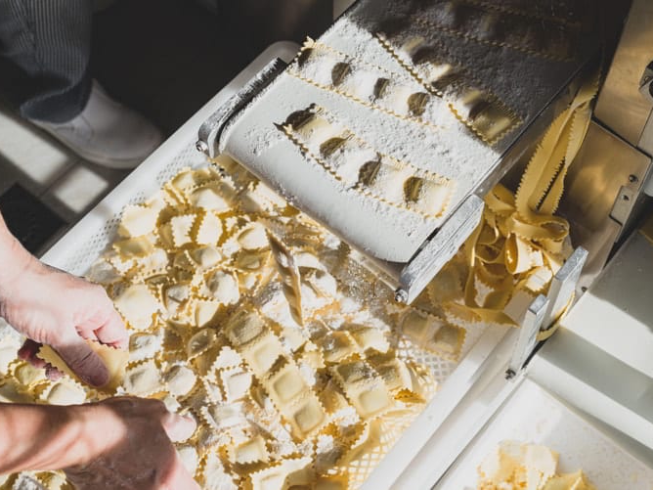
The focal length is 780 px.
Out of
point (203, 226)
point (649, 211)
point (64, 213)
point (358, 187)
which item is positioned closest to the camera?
point (358, 187)

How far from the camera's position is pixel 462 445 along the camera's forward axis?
1261 mm

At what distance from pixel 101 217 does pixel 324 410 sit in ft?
1.86

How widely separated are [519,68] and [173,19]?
1.40 meters

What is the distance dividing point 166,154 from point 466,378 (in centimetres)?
73

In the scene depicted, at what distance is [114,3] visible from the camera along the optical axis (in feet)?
7.18

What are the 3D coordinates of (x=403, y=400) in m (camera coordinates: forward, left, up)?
(1.32, -0.13, -0.26)

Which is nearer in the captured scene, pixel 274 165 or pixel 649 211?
pixel 274 165

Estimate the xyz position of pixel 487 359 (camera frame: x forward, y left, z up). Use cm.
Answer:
(130, -27, -19)

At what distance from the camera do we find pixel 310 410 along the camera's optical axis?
1.30 metres

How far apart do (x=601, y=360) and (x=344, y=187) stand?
508 millimetres

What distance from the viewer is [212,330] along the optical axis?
1.40m

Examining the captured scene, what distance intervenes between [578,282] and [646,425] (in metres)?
0.25

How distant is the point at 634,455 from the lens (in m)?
1.12

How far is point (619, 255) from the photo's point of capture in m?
1.23

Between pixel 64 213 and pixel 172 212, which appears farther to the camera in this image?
pixel 64 213

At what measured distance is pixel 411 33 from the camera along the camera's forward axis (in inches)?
41.3

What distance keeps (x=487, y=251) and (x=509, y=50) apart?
0.43 m

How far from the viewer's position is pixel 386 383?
51.7 inches

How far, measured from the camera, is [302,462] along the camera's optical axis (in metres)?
1.29

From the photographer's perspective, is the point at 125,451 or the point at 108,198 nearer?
the point at 125,451

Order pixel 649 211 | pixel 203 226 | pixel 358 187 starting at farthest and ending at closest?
pixel 203 226 → pixel 649 211 → pixel 358 187

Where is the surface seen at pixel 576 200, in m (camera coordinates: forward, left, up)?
(1.23, -0.40, 0.07)
